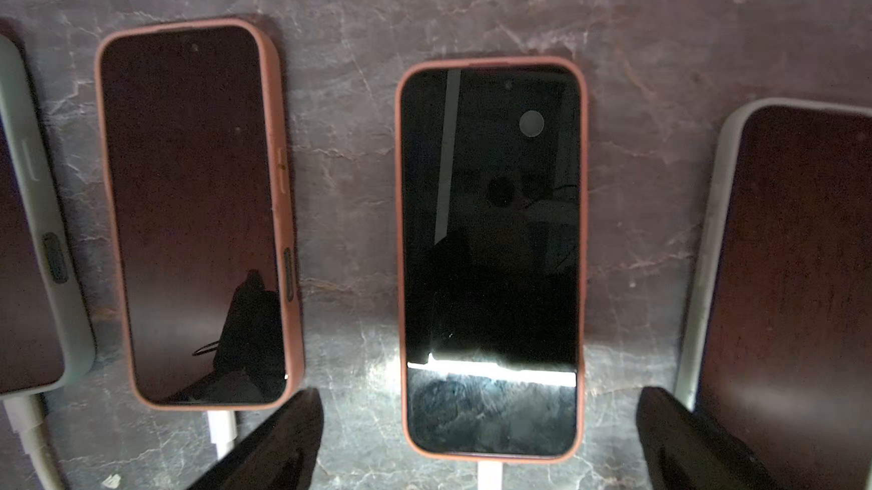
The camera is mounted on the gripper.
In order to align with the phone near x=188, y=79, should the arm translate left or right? left
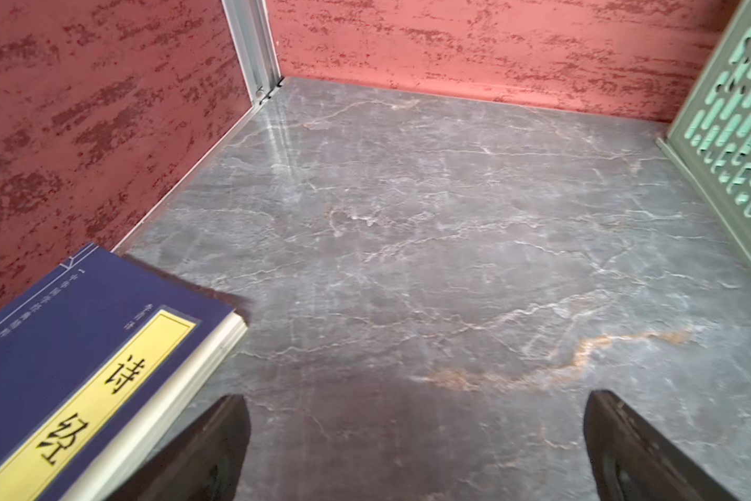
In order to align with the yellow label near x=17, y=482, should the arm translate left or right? left
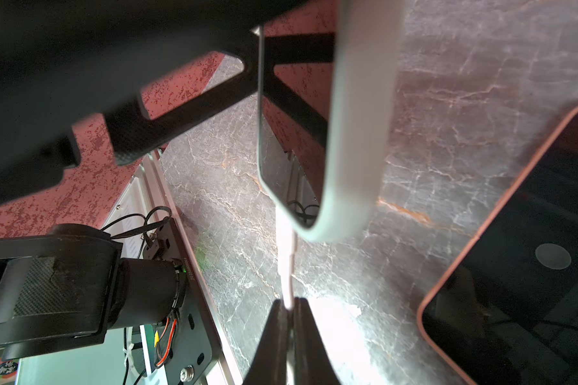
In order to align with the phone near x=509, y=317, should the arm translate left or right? right
